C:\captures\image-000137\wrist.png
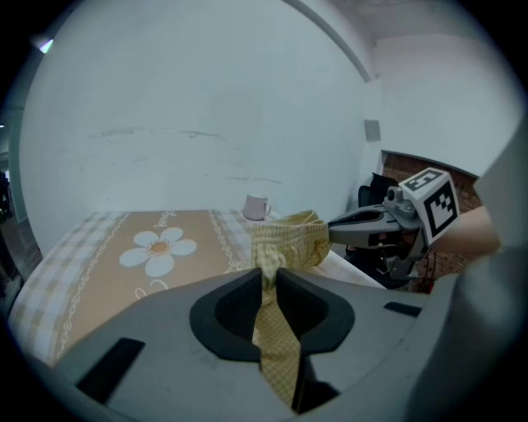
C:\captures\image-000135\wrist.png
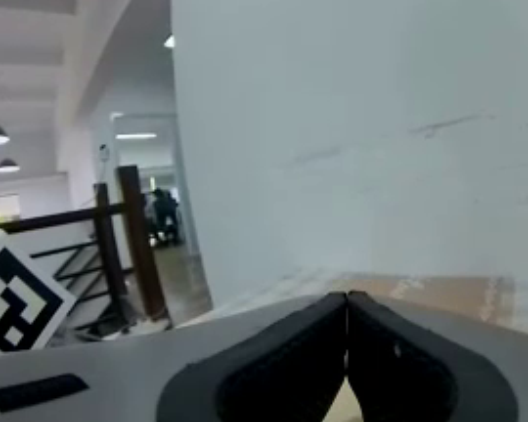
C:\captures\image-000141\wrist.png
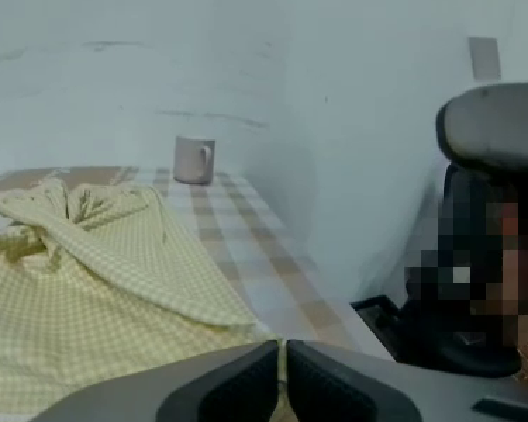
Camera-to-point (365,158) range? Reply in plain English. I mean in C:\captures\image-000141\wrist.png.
I'd estimate 71.5 cm.
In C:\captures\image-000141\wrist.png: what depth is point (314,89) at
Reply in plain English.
It's 56.2 cm away.
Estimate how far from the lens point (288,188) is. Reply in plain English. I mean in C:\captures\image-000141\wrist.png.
The depth is 66.6 cm.
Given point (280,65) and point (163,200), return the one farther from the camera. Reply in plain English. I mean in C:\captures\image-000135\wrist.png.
Farther: point (163,200)
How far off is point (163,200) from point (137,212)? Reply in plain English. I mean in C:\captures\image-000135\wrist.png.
They're about 298.4 cm apart.
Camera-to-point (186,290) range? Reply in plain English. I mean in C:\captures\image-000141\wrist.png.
16.5 cm from the camera.
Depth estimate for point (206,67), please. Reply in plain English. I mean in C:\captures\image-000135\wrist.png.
It's about 98.4 cm away.
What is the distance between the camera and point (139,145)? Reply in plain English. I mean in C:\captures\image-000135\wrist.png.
I'd say 452.3 cm.
